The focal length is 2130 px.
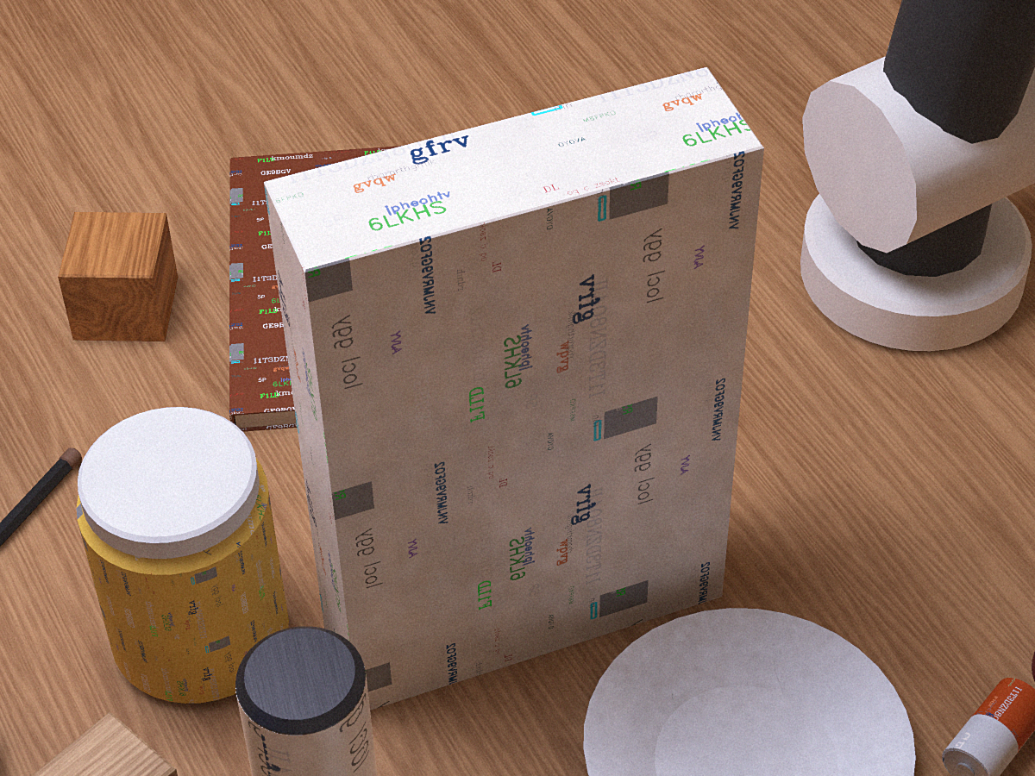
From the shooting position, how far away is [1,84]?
1332 mm

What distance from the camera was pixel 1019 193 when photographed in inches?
49.25

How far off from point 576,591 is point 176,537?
0.195 meters

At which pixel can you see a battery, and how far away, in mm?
(994, 731), 969 mm

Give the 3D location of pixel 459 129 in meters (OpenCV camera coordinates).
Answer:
(-0.035, -0.157, 1.297)

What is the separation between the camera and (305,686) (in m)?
0.860

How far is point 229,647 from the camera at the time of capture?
3.237 ft

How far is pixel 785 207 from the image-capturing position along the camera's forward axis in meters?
1.246

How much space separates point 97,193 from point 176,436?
1.121 feet

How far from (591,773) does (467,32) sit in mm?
569

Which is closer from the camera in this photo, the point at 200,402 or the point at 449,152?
the point at 449,152

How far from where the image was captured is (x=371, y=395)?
0.856m

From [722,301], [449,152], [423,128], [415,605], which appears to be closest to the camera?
[449,152]

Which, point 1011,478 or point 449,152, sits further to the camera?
point 1011,478

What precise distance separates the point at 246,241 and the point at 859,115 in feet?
1.166

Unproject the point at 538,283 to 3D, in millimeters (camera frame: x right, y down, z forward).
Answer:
(8, -42, 846)

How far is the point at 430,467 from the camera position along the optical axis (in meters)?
0.901

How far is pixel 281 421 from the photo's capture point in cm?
113.3

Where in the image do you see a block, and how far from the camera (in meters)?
(118, 276), 1.142 meters
